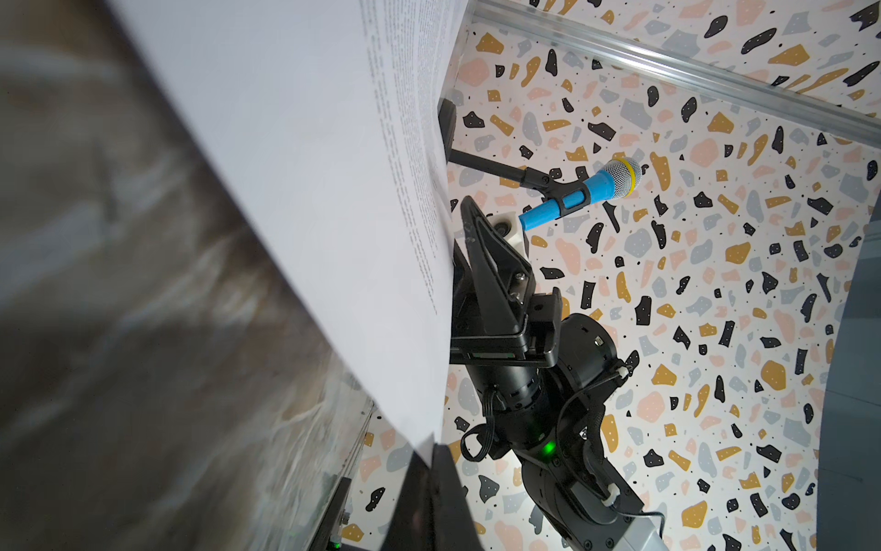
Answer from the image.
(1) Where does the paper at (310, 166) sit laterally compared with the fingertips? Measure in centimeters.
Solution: Left 1.9 cm.
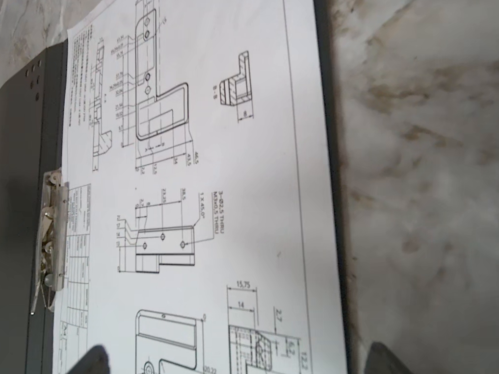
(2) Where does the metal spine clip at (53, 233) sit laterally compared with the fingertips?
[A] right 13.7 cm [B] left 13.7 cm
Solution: B
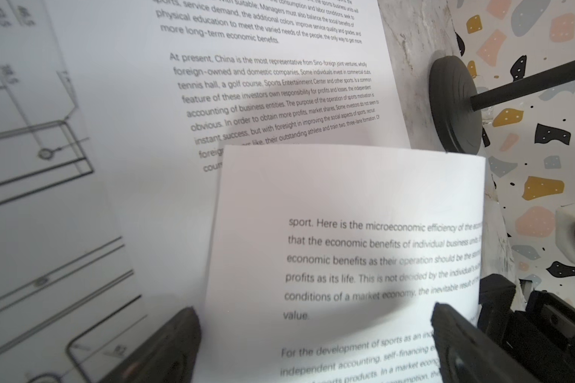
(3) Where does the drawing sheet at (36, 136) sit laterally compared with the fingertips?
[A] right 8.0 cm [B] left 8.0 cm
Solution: B
